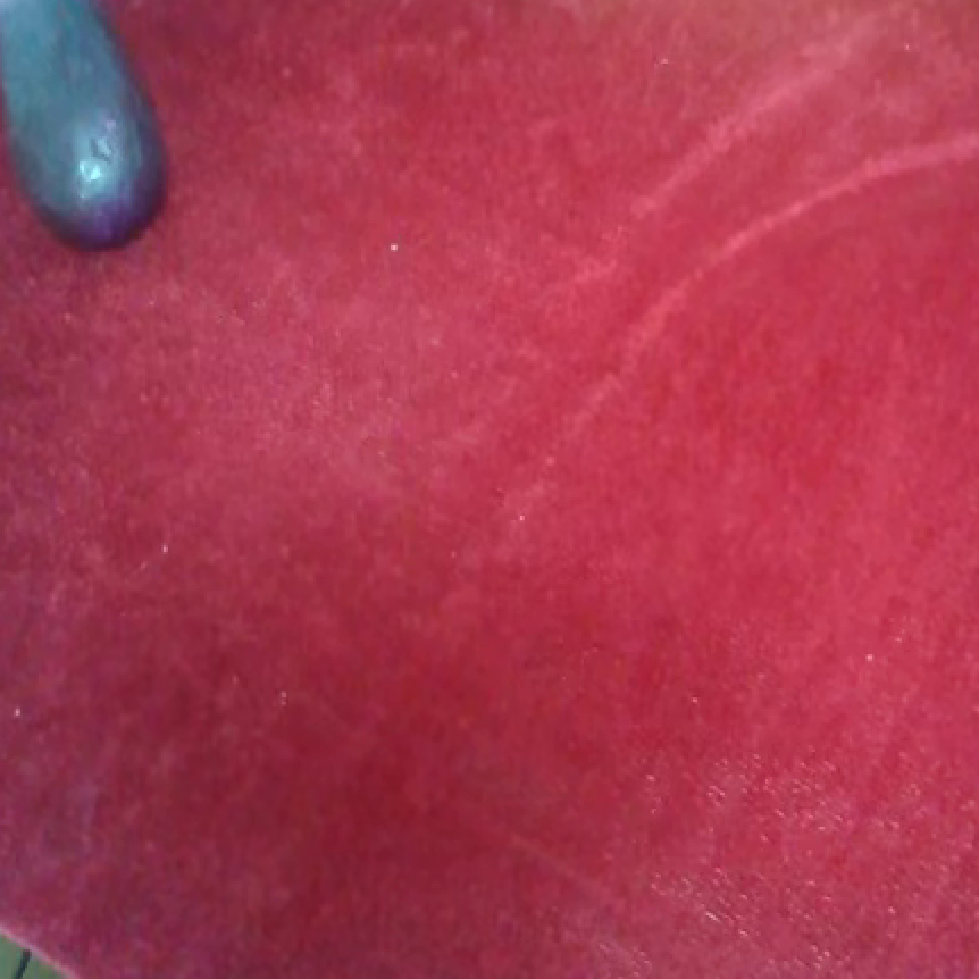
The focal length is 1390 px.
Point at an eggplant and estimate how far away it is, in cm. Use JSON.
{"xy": [62, 103], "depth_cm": 40.9}
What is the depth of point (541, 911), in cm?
33.8
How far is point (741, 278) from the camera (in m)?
0.426
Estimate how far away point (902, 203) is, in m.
0.438
